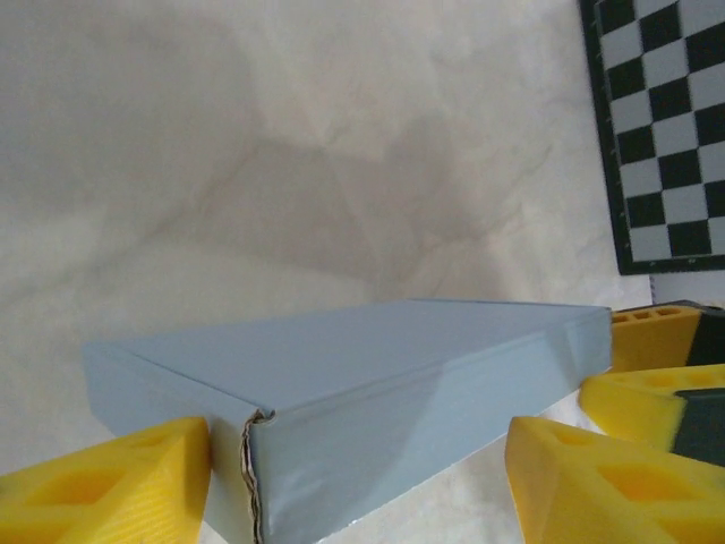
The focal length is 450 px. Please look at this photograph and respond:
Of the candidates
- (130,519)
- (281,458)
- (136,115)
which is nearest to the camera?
(130,519)

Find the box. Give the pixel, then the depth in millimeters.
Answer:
(375, 364), 125 millimeters

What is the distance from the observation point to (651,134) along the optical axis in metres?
0.52

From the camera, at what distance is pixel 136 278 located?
221 millimetres

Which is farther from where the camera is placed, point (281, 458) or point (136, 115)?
point (136, 115)

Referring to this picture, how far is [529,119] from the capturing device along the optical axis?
0.46m

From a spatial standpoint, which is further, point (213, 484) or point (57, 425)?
point (57, 425)

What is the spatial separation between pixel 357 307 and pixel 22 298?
0.18 metres

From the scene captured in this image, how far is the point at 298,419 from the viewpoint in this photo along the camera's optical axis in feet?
0.30

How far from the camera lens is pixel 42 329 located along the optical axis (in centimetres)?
19.6

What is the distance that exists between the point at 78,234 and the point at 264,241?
0.10 meters

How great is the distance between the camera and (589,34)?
547 millimetres

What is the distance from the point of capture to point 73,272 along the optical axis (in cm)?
20.5

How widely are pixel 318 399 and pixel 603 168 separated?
1.929 feet

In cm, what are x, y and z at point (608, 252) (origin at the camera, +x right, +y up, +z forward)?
(31.8, 2.7, 55.5)

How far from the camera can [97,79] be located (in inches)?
8.53

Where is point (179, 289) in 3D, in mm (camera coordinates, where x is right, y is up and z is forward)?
(-93, -8, 234)
